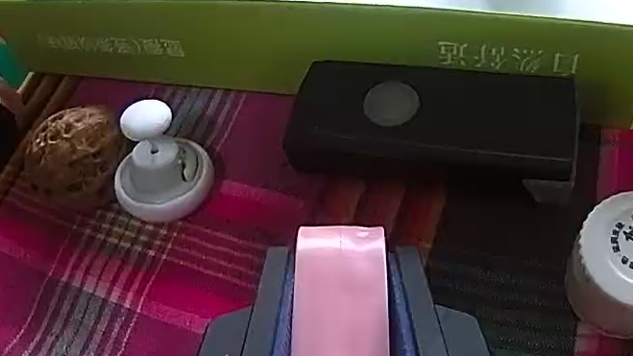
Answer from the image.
### Is the small white knobbed holder near (166, 178) more than 2 inches in width?
[A] Yes
[B] No
[B]

### How far does the small white knobbed holder near (166, 178) lie from the point of view of this shot?
[A] 5 inches
[B] 10 inches
[C] 3 inches
[D] 2 inches
[A]

